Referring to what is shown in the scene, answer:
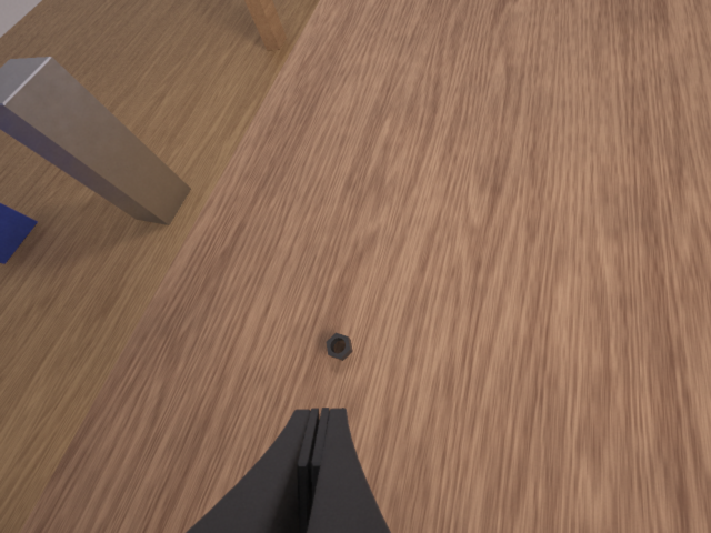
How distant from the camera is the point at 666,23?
34.2cm

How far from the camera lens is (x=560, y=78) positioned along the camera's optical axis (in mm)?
341

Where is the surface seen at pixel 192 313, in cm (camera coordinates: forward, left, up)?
(31.4, 16.5, -4.8)

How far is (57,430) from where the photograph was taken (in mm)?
1072

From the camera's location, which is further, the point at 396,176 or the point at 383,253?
the point at 396,176

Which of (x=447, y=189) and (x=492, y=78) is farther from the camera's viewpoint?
(x=492, y=78)

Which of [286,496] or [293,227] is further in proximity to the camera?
[293,227]

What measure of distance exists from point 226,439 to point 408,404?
152 millimetres

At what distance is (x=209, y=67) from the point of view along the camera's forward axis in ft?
6.259

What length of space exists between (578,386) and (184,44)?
2.803 metres

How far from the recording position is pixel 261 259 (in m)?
0.324

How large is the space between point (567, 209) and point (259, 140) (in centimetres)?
36.1

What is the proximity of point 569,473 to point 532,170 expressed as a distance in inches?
9.85

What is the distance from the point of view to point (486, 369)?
9.23 inches

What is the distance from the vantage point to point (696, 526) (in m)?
0.177

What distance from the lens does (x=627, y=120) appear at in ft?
0.985

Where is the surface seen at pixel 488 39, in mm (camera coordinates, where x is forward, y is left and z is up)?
(395, -170, 290)
